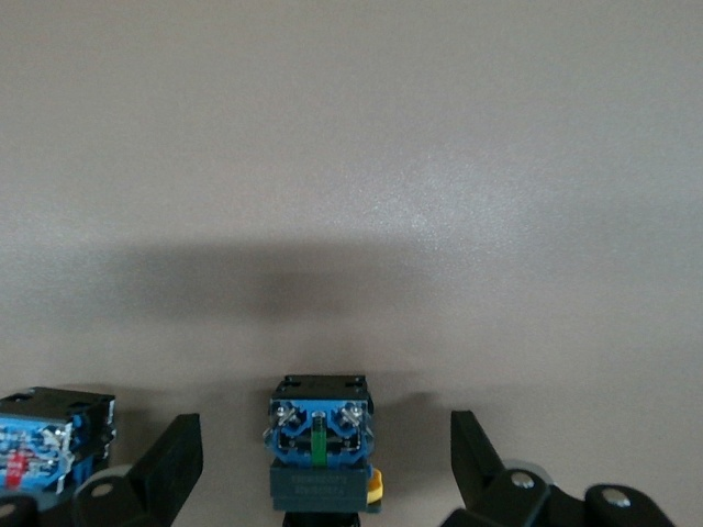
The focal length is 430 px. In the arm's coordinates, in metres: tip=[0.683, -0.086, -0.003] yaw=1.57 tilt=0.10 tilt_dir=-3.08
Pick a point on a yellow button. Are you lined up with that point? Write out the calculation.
Yellow button: pixel (376, 486)
Going straight down, the gripper lands at: (326, 419)
Error right in the image ≈ 0.018 m
Error up in the image ≈ -0.019 m
Image right, in the arm's axes = (cos(yaw), sin(yaw)) = (cos(1.57), sin(1.57)) = (0.001, 1.000)
Image up, in the arm's axes = (-sin(yaw), cos(yaw)) = (-1.000, 0.001)
Move = error right × image right + error up × image up = 0.018 × (0.001, 1.000) + (-0.019) × (-1.000, 0.001) = (0.019, 0.018) m
Goal = tip + move = (0.683, -0.086) + (0.019, 0.018) = (0.702, -0.068) m
Distance to move = √(0.019² + 0.018²) = 0.026 m
Lined up (within 0.02 m)? 0.026 ≥ 0.02, so no
